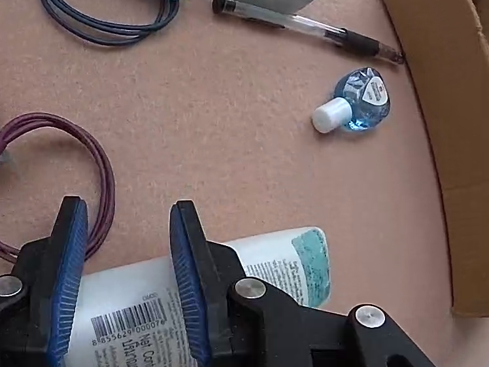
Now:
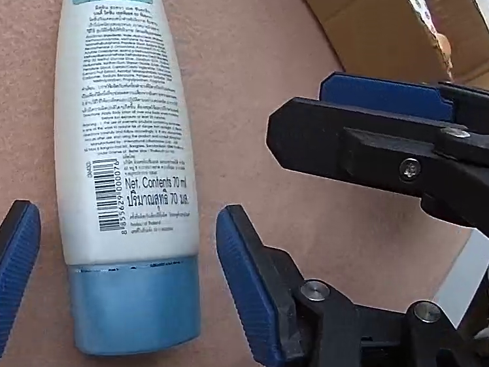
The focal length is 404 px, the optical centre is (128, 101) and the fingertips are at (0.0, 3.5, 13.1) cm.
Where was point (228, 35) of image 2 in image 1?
[383, 211]
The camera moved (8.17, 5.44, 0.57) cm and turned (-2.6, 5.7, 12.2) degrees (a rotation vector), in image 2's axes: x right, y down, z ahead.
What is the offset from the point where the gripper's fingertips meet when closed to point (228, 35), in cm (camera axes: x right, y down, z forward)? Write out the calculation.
In image 1: (383, 211)
Lens distortion: too large to triangulate
Depth by eye ≈ 19.7 cm
Right of the camera ≈ 5.1 cm
Down from the camera ≈ -3.3 cm
From the fingertips = (right, down, depth) − fingertips = (5.1, -3.3, 19.7) − (0.0, 3.5, 13.1) = (5.1, -6.8, 6.6) cm
Between the fingers? no
